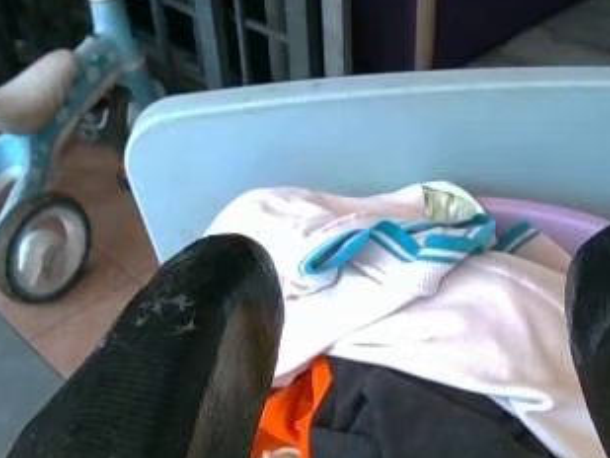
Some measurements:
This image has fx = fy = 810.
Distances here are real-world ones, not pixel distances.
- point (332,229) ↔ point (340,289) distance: 3.8cm
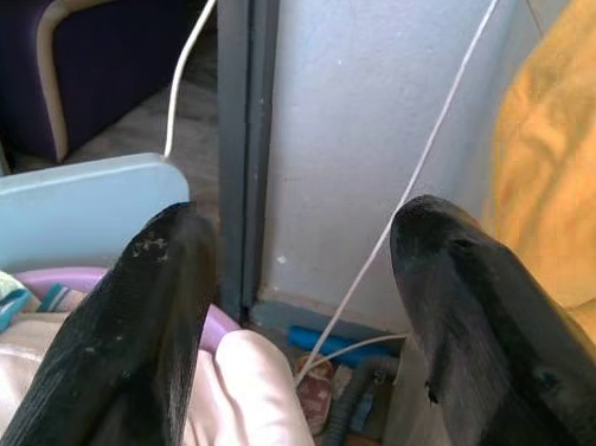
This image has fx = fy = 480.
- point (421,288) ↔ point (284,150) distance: 77.6cm
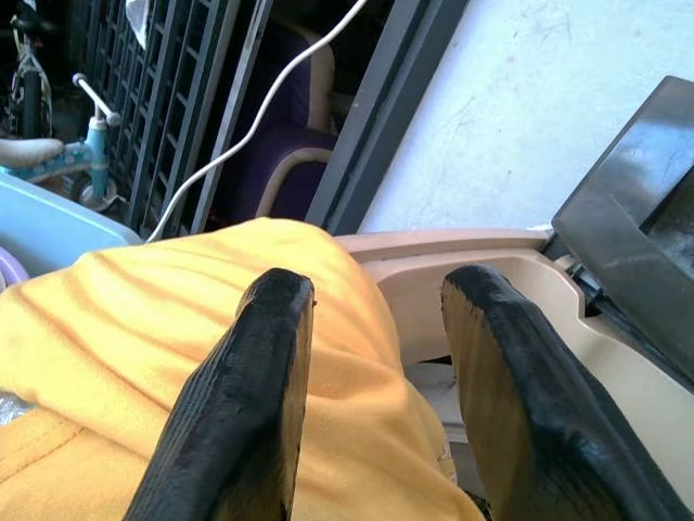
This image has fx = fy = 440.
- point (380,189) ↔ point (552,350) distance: 70.0cm
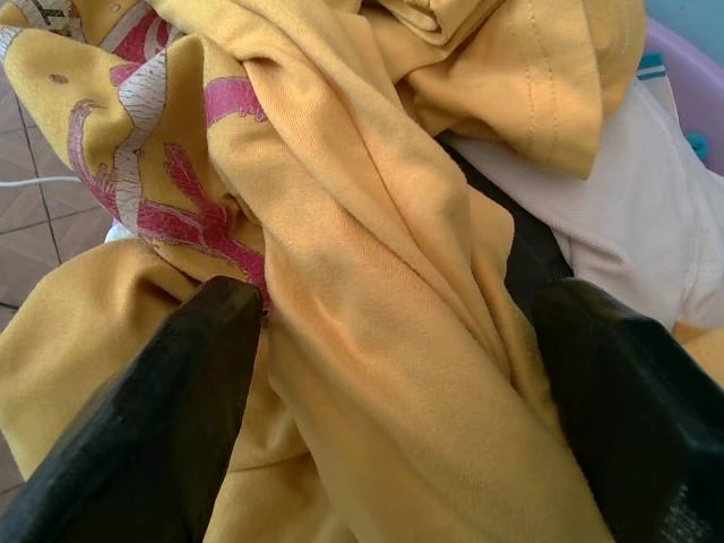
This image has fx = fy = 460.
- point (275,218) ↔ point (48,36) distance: 7.2cm
